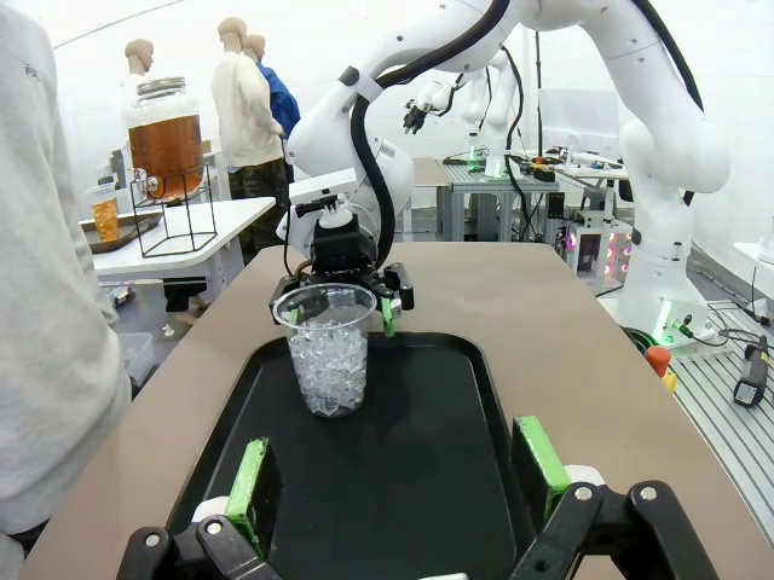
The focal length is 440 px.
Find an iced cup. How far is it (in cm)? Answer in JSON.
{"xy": [312, 311], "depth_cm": 42.3}
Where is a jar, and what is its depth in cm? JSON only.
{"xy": [162, 120], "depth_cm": 72.3}
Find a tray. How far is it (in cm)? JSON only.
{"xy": [399, 489], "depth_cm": 32.7}
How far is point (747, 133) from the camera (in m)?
2.166
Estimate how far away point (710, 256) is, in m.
2.955
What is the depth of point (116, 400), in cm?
45.3
